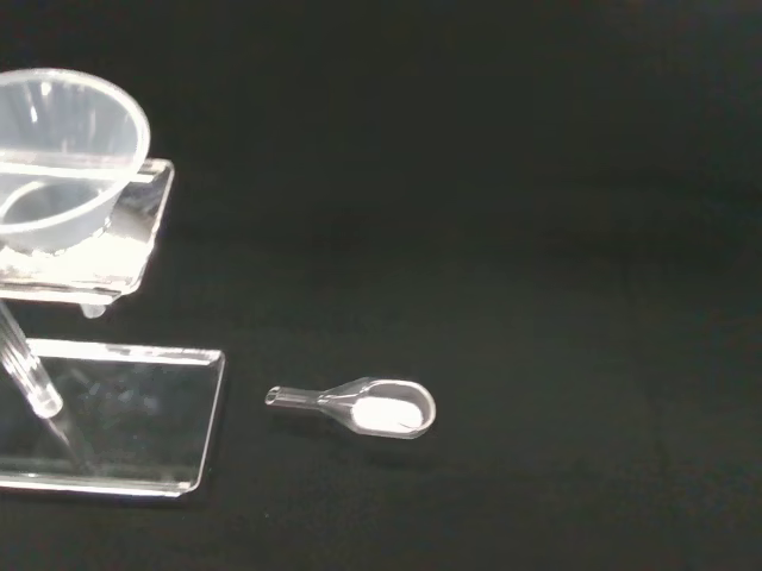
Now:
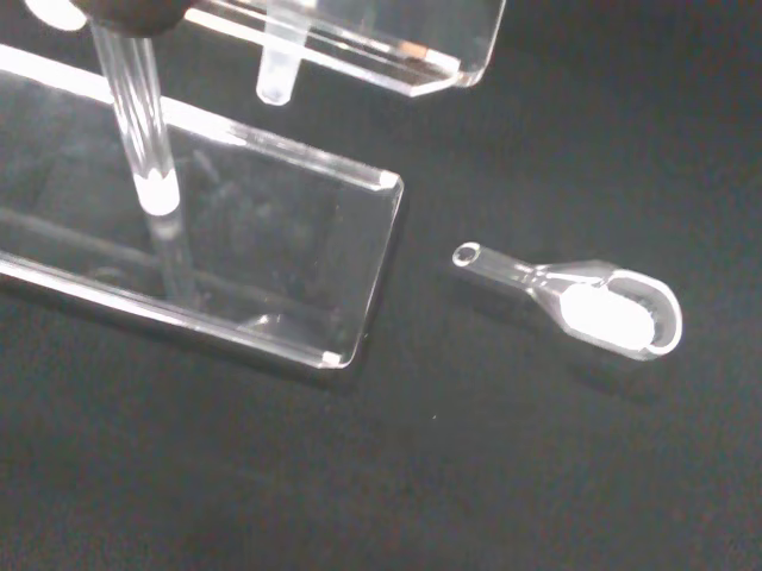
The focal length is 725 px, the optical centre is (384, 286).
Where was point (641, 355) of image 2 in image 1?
[411, 435]
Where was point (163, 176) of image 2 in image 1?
[44, 390]
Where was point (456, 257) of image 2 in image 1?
[267, 399]
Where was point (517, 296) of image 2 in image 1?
[318, 416]
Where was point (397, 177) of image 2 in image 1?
[219, 352]
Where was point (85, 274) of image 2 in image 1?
out of view
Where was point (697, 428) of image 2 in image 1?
[461, 477]
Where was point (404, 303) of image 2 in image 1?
[234, 438]
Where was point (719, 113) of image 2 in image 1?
[450, 259]
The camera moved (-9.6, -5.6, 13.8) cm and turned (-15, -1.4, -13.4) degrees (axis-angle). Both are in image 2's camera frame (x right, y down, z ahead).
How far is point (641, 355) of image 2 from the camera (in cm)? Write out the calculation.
Match in image 1: (411, 435)
Lens distortion: small
With the camera's turn undone = (411, 435) rotated by (15, 1.4, 13.4) degrees = (415, 249)
Parallax in x = 415 - 641 = -226 px
Pixels from centre = 415 - 384 = 31 px
Depth = (focal length * move right - pixels from centre * move ahead) / parallax = (725 * (-9.6) - 31 * 13.8) / (-226) = (-6960 - 427.8) / (-226) = -7387.8 / (-226) = 32.7 cm
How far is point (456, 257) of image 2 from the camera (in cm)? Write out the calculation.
Match in image 1: (267, 399)
Lens distortion: small
With the camera's turn undone = (267, 399) rotated by (15, 1.4, 13.4) degrees = (285, 182)
Parallax in x = 285 - 456 = -171 px
Pixels from centre = 285 - 384 = -99 px
Depth = (focal length * move right - pixels from centre * move ahead) / parallax = (725 * (-9.6) - (-99) * 13.8) / (-171) = (-6960 - (-1366.2)) / (-171) = -5593.8 / (-171) = 32.7 cm
